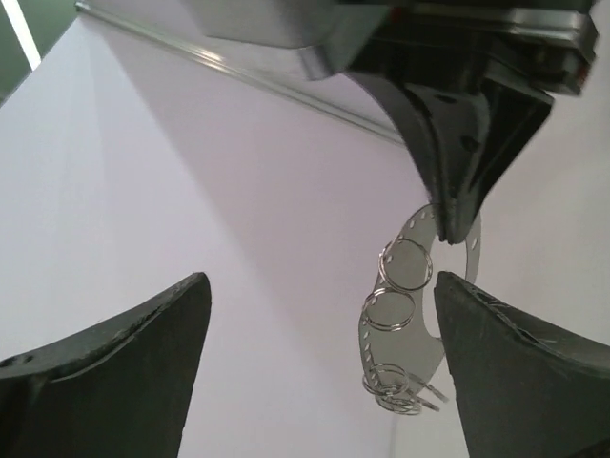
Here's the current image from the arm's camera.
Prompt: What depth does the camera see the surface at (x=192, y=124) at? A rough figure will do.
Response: About 94 centimeters.

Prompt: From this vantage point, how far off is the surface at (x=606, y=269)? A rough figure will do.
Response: About 44 centimeters.

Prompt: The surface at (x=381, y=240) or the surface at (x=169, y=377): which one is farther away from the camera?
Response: The surface at (x=381, y=240).

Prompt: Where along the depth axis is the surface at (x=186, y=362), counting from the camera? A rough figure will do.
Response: About 12 centimeters.

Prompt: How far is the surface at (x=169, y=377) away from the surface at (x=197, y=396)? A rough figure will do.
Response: About 68 centimeters.

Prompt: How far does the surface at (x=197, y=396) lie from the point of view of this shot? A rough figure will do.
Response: About 72 centimeters.

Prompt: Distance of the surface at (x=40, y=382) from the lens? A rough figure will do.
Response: About 6 centimeters.

